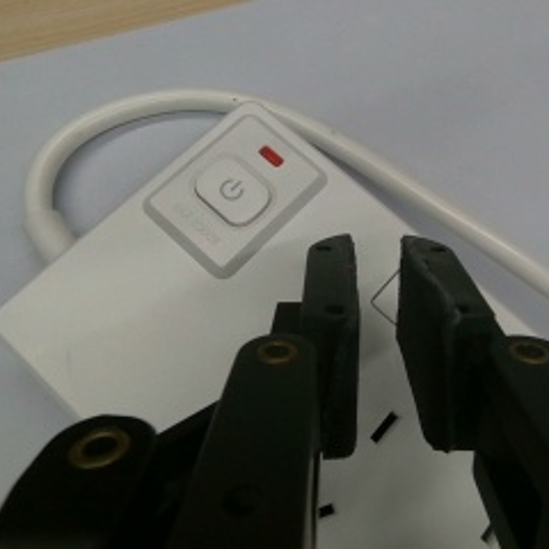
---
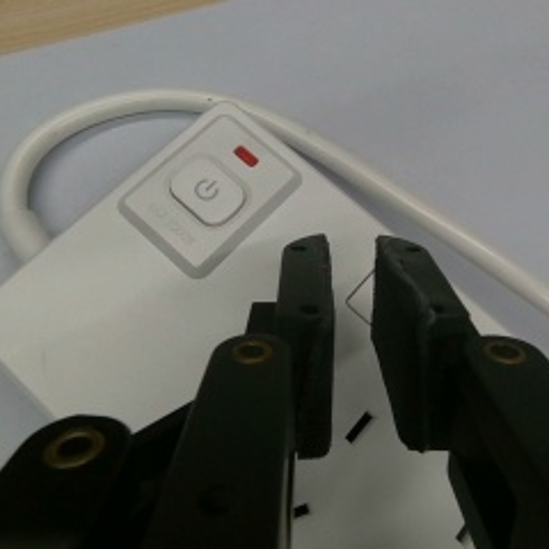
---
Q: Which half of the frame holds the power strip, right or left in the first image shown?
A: left
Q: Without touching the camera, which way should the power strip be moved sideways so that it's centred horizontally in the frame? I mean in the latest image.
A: right
